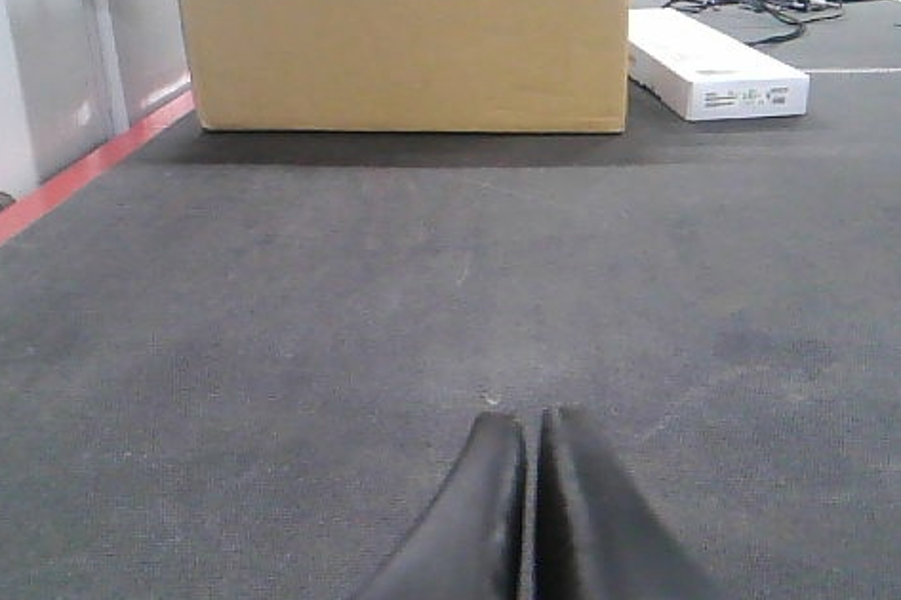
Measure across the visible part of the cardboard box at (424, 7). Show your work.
Physical size ≈ 44.4 cm
Edges: (181, 6), (624, 9)
Size in the image = √((624 − 181)² + (9 − 6)²) = 443 px
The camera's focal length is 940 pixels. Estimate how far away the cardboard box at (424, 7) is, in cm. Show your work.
Depth = focal length × physical size ÷ size in the image = 940 × 44.4 ÷ 443 = 94.2 cm
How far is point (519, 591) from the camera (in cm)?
10.1
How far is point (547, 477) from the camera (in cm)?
10.6
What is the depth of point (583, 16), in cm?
95.3
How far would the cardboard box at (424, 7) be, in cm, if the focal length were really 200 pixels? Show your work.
Depth = focal length × physical size ÷ size in the image = 200 × 44.4 ÷ 443 = 20.0 cm
